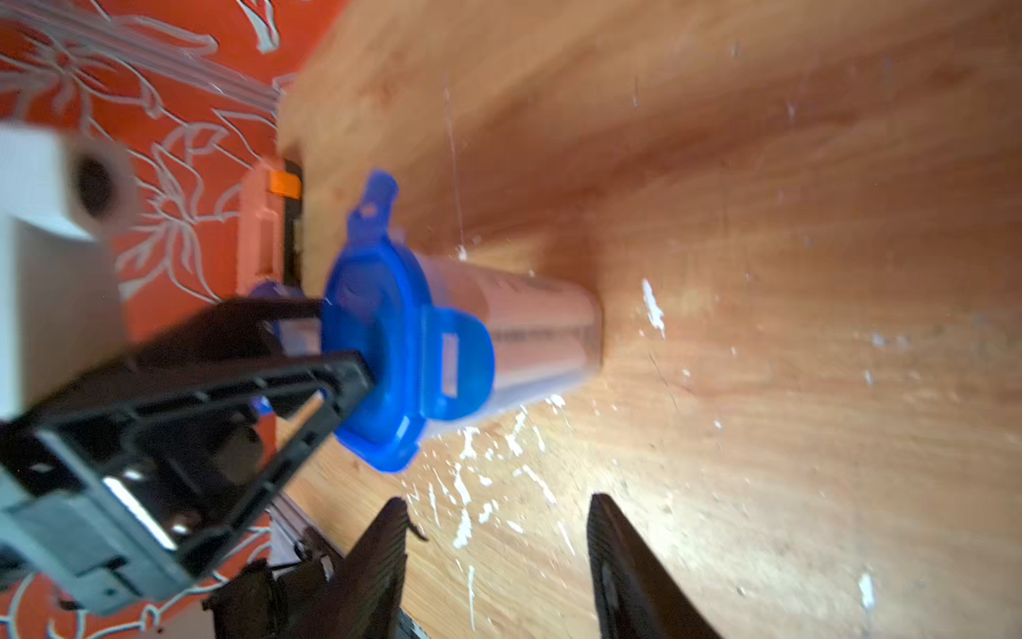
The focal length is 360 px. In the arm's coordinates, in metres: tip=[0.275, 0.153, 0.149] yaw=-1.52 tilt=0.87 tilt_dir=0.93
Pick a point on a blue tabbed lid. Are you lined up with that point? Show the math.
Blue tabbed lid: at (377, 343)
Where the gripper would land if lowered straight down: (672, 419)
Error right in the image ~ -0.061 m
Error up in the image ~ 0.041 m
Image right, in the arm's axes = (cos(yaw), sin(yaw)) = (cos(-1.52), sin(-1.52)) = (0.051, -0.999)
Image up, in the arm's axes = (-sin(yaw), cos(yaw)) = (0.999, 0.051)
Move = error right * image right + error up * image up = -0.061 * (0.051, -0.999) + 0.041 * (0.999, 0.051) = (0.038, 0.063) m
Goal = tip + move = (0.275, 0.153) + (0.038, 0.063) = (0.313, 0.216) m
Distance to move = sqrt(0.038**2 + 0.063**2) = 0.074 m
Lined up (within 0.02 m)? 0.074 >= 0.02, so no
